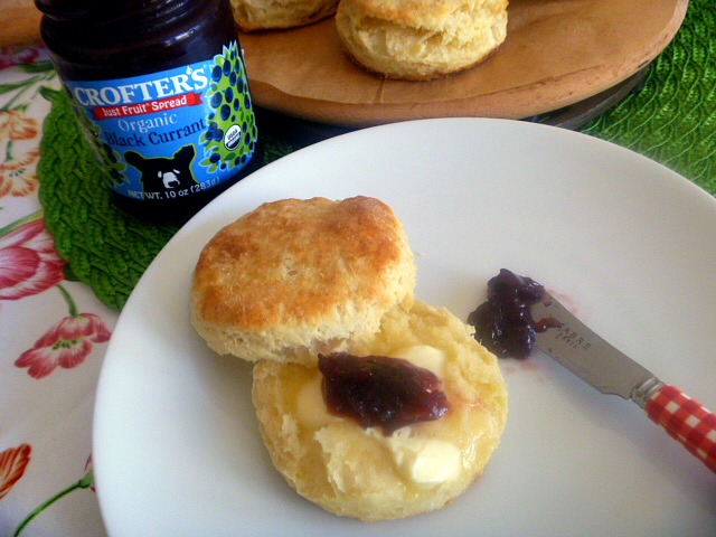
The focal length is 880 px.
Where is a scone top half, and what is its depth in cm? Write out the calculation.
Pixel: (302, 279)
Opposite edges: (192, 312), (410, 247)
Size in pixels = √((410 - 192)² + (312 - 247)²) = 227 px
Real size ≈ 6.8 cm
Depth = focal length × real size / size in pixels = 880 × 6.8 / 227 = 26.4 cm
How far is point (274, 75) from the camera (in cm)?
38.4
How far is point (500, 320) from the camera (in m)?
0.28
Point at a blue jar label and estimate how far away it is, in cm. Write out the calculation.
Pixel: (171, 126)
Opposite edges: (91, 140), (252, 113)
Size in pixels = √((252 - 91)² + (140 - 113)²) = 163 px
Real size ≈ 5.8 cm
Depth = focal length × real size / size in pixels = 880 × 5.8 / 163 = 31.3 cm
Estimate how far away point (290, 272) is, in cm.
26.5
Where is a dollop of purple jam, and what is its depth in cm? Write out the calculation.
Pixel: (380, 391)
Opposite edges: (323, 377), (448, 406)
Size in pixels = √((448 - 323)² + (406 - 377)²) = 128 px
Real size ≈ 3.6 cm
Depth = focal length × real size / size in pixels = 880 × 3.6 / 128 = 24.8 cm
